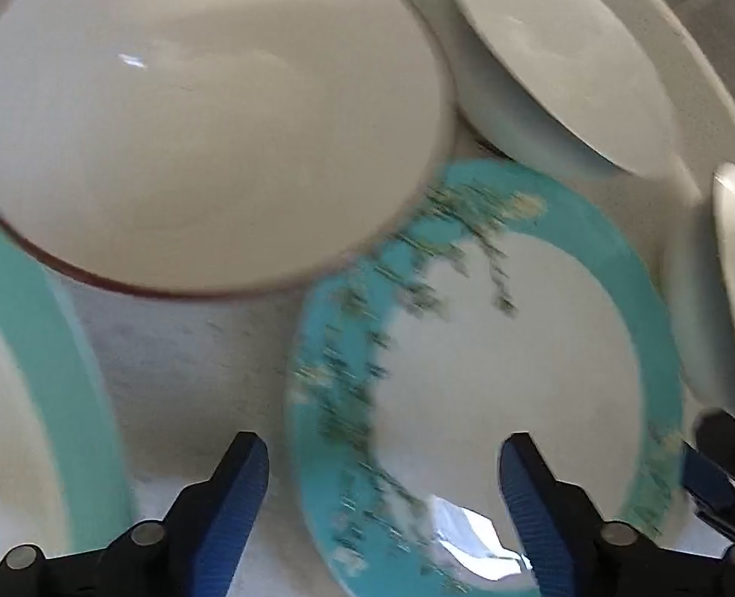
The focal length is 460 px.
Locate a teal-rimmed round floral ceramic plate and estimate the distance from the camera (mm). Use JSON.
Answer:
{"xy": [494, 383], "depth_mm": 171}

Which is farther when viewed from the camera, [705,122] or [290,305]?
[705,122]

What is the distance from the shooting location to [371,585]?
12.1cm

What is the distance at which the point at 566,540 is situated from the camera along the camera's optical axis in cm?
6.8

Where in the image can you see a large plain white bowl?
(202,99)

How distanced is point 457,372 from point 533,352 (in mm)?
41

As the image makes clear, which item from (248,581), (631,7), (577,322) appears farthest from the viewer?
(631,7)

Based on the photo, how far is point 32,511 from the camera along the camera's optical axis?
0.354ft

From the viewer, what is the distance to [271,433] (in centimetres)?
14.3

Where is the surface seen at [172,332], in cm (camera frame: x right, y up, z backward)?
(-6.4, -1.0, -14.0)

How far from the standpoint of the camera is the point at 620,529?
67 millimetres

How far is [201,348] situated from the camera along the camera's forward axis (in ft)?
0.47

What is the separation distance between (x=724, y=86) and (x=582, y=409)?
302 millimetres

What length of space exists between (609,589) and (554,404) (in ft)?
0.43

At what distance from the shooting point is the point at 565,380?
0.19 metres

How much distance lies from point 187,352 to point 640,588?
0.452 feet

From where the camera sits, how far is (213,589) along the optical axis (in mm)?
67

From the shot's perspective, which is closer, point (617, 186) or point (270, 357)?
point (270, 357)

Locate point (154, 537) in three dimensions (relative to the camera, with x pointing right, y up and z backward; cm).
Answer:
(-3.8, -4.0, -6.6)
